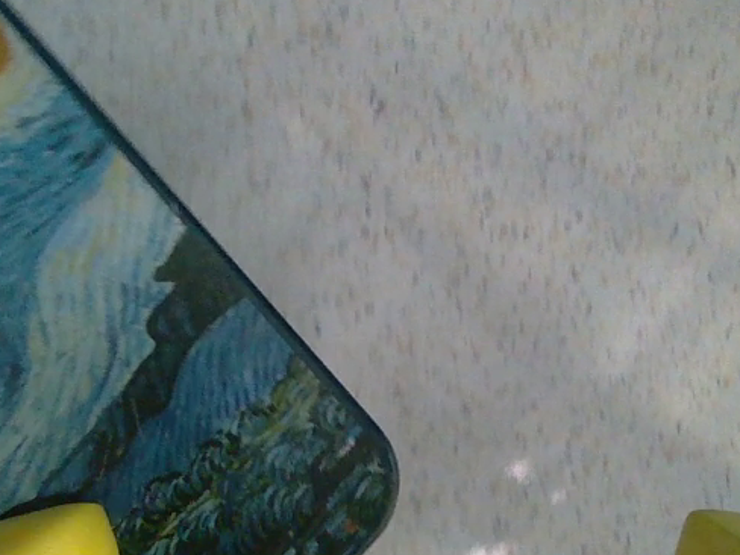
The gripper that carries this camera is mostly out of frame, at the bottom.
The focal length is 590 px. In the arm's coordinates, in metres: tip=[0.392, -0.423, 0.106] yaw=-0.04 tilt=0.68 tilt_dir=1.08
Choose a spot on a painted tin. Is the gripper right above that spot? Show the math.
Painted tin: at (50, 337)
Where the gripper would land: (366, 521)
Error right in the picture ≈ -0.052 m
Error up in the picture ≈ 0.031 m
Picture right, in the arm's axes = (cos(yaw), sin(yaw)) = (cos(-0.04), sin(-0.04)) = (0.999, -0.040)
Picture up, in the arm's axes = (-sin(yaw), cos(yaw)) = (0.040, 0.999)
Move = error right × picture right + error up × picture up = -0.052 × (0.999, -0.040) + 0.031 × (0.040, 0.999) = (-0.051, 0.033) m
Goal = tip + move = (0.392, -0.423) + (-0.051, 0.033) = (0.341, -0.390) m
Distance to move = √((-0.051)² + 0.033²) = 0.061 m
Lined up (within 0.02 m)? 0.061 ≥ 0.02, so no
